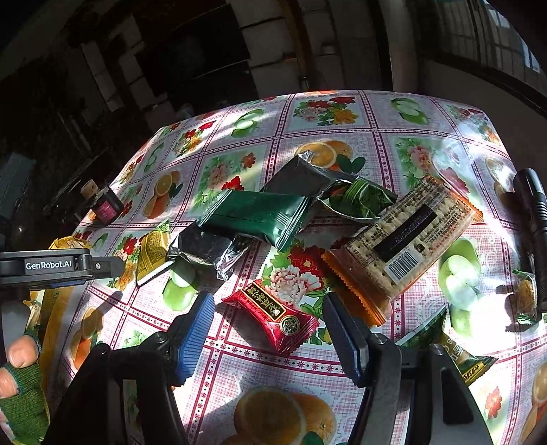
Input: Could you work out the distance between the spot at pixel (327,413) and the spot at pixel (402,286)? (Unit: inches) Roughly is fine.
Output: 4
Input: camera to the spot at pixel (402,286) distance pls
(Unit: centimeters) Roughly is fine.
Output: 12
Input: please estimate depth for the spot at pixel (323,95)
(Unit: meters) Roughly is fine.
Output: 0.31
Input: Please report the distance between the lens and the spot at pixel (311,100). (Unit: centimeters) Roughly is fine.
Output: 31
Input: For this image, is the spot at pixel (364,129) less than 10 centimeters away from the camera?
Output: no
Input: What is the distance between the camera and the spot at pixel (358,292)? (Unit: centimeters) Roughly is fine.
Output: 14
